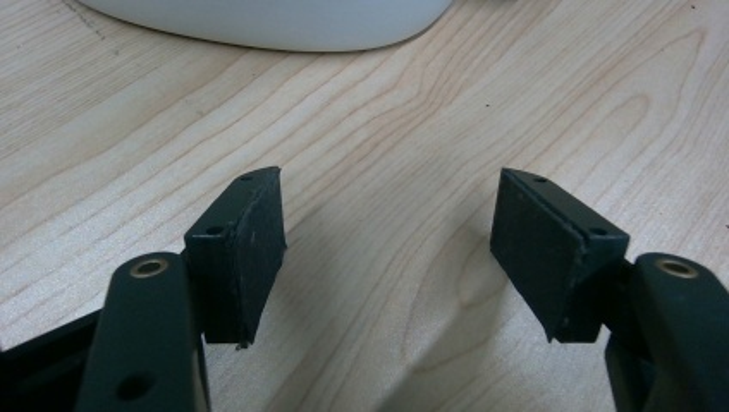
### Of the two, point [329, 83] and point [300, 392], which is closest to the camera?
Point [300, 392]

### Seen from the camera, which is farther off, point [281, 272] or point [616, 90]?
Point [616, 90]

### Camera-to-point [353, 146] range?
12.3 centimeters

